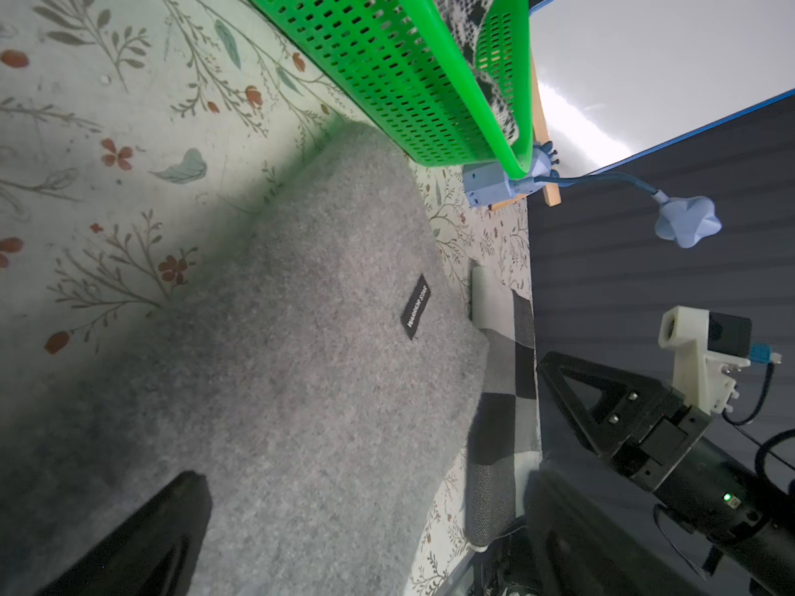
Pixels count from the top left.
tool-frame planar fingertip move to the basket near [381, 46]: right 0.4 in, then up 4.9 in
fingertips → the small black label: 5.7 in
